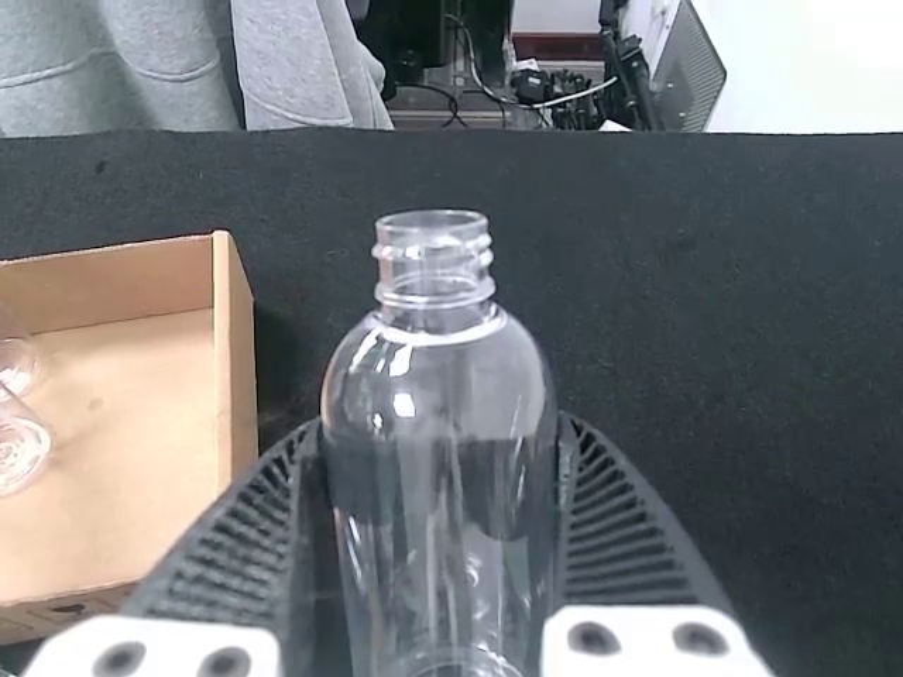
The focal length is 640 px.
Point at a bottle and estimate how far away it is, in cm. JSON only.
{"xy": [438, 402], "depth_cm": 12.4}
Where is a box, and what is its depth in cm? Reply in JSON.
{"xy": [143, 327], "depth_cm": 33.4}
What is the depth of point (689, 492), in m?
0.275
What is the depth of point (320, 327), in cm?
32.7
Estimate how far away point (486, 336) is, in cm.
12.9
